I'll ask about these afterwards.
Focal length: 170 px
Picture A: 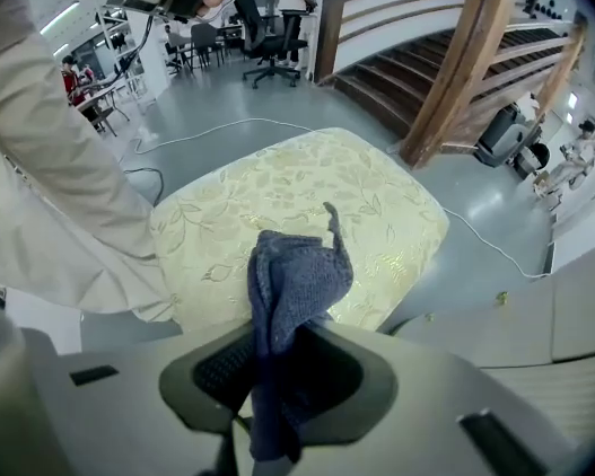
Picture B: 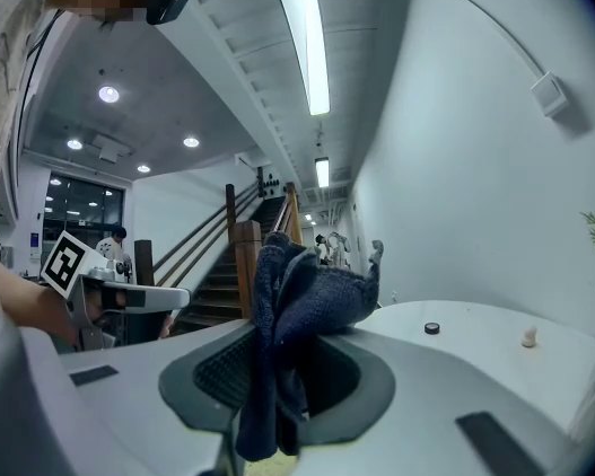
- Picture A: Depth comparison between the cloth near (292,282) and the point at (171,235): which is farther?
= point at (171,235)
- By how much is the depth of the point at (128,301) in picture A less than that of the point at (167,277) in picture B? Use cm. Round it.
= 145
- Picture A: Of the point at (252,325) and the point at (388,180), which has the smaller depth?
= point at (252,325)
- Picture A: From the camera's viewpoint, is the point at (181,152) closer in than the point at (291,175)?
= No
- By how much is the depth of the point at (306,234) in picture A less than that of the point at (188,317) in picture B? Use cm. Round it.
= 160
